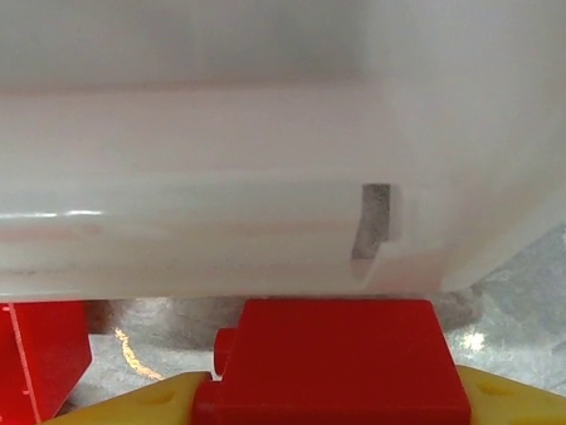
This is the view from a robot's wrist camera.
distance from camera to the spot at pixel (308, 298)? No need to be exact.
Around 10cm.
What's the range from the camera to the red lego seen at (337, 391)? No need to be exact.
Around 7cm.
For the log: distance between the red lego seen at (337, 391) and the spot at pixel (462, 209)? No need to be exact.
Around 4cm.
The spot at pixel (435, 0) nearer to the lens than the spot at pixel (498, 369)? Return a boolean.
True
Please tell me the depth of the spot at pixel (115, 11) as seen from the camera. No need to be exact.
Around 9cm.
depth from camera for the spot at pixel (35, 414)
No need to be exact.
Around 8cm.
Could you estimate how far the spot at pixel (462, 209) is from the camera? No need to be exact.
Around 9cm.
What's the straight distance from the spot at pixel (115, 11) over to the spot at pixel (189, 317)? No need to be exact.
Around 6cm.
